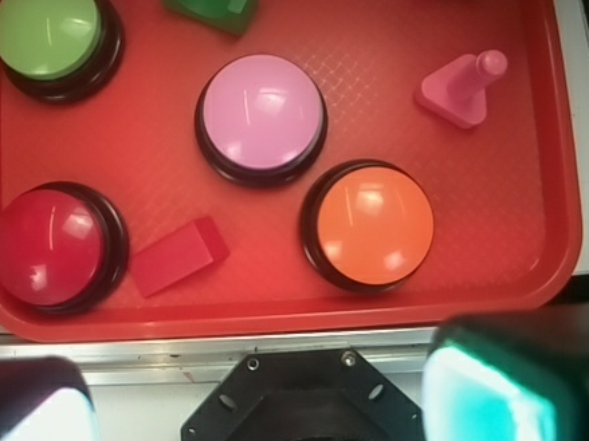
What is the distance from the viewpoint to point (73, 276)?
0.836ft

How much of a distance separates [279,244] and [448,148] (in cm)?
13.6

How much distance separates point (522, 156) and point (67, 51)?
1.041ft

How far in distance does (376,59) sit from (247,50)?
0.297 feet

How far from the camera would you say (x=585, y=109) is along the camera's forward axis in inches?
12.98

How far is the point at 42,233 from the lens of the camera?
0.823ft

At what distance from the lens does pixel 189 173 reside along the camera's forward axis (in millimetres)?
300

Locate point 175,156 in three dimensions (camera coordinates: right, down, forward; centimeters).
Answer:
(-8.1, -4.4, 30.0)

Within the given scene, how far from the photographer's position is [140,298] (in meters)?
0.288

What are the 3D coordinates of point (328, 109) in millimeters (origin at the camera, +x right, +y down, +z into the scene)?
(23, -77, 308)

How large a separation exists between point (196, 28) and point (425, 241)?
0.701ft

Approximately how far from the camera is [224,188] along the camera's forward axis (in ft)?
0.986

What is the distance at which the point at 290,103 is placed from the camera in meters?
0.279

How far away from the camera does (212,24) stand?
0.306m

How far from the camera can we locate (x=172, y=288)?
0.956ft

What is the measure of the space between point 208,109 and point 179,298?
0.126 m

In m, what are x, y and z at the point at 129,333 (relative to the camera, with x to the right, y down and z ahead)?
(-0.106, 0.072, 0.276)

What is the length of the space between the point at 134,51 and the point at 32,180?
0.376ft
